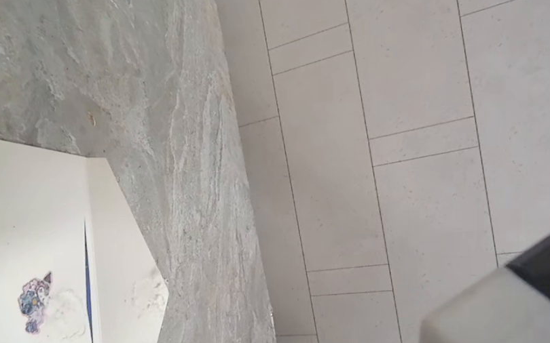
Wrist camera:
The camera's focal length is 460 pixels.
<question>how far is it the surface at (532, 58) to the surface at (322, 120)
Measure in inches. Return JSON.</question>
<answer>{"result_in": 10}</answer>
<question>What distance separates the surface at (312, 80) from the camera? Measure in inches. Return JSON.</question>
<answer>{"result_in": 29}</answer>
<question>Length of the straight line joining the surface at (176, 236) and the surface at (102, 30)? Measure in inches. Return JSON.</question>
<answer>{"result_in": 8}</answer>
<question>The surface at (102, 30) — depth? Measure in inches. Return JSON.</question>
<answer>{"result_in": 16}</answer>
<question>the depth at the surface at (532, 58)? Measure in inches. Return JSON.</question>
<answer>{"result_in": 26}</answer>
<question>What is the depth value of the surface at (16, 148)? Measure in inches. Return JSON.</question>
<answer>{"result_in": 11}</answer>
